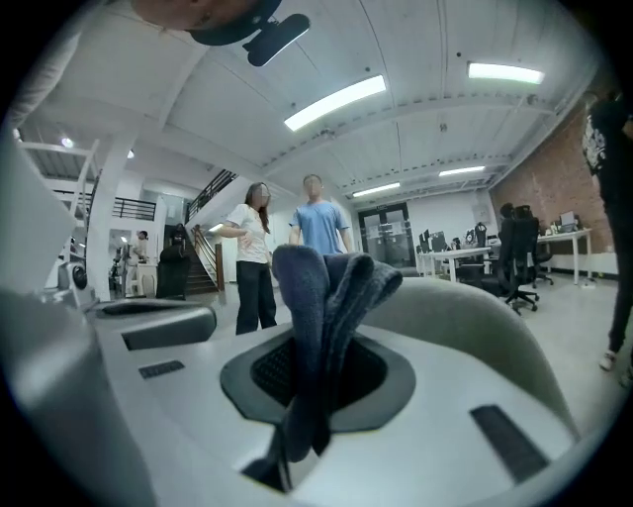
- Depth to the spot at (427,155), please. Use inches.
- about 103.2 in
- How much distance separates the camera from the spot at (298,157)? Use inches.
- about 94.5 in
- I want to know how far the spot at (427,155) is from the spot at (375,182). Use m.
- about 1.478 m
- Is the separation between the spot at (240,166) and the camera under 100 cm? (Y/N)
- N
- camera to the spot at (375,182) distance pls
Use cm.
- about 371.9 cm
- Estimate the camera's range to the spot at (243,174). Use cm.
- about 255.1 cm
